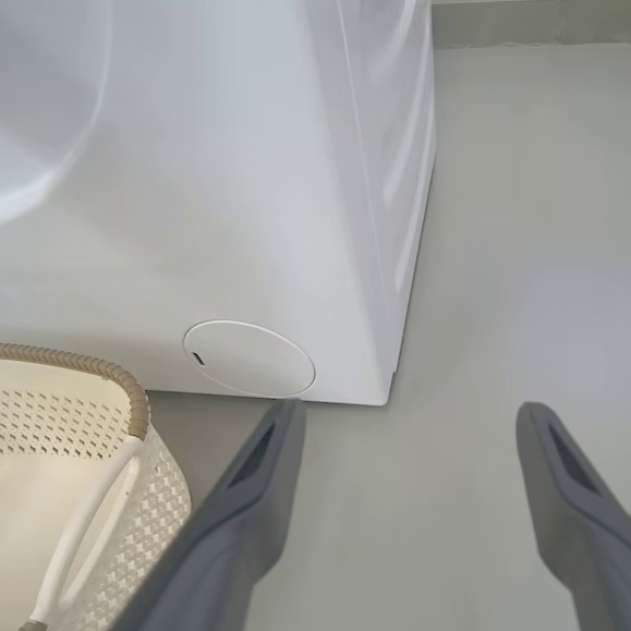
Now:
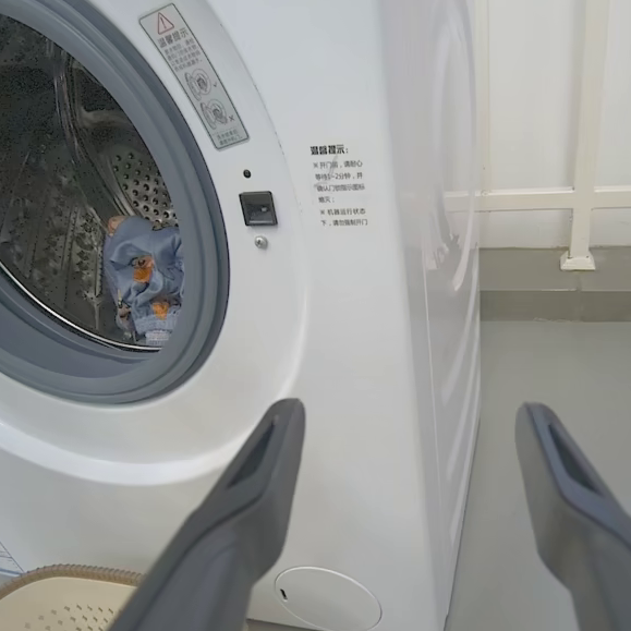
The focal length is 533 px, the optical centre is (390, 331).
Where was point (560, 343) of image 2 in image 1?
[532, 71]
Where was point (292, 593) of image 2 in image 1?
[209, 356]
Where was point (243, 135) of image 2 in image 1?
out of view
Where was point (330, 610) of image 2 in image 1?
[256, 371]
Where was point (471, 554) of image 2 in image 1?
[423, 305]
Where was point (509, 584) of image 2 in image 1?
[466, 333]
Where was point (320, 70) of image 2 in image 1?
out of view
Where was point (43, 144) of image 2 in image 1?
out of view
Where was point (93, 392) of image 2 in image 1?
out of view
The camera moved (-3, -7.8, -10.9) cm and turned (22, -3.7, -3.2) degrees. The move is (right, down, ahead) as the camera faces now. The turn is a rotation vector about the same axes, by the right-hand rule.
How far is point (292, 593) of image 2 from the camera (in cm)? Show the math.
In image 1: (209, 356)
Lens distortion: small
With the camera's turn undone = (209, 356) rotated by (-22, 3.7, 3.2) degrees = (225, 562)
Parallax in x = 225 - 292 = -67 px
Pixels from centre = 225 - 390 = -165 px
Depth = (focal length * move right - pixels from centre * move ahead) / parallax = (533 * (-3) - (-165) * (-10.9)) / (-67) = (-1599 - 1798.5) / (-67) = -3397.5 / (-67) = 50.7 cm
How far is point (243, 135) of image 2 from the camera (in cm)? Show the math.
In image 1: out of view, so can't triangulate
Depth by eye: about 31.2 cm
